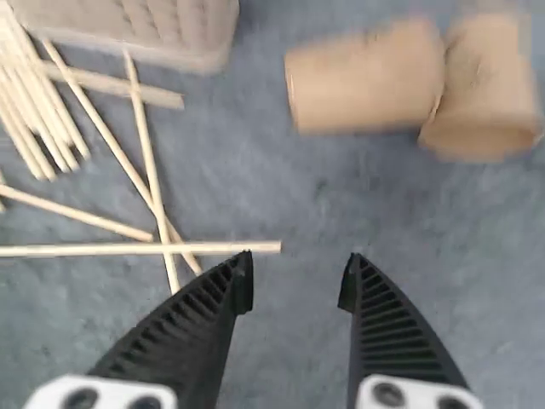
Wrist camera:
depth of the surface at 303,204 11.0 inches.
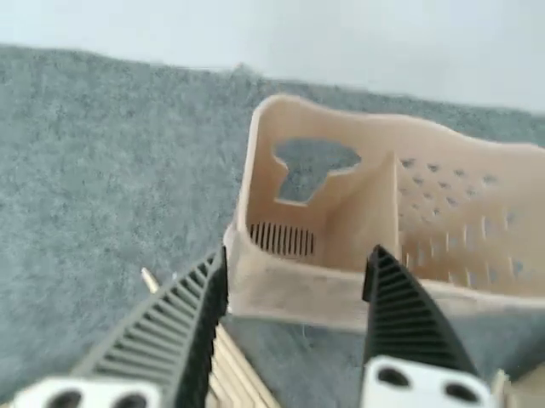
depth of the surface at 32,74 12.7 inches.
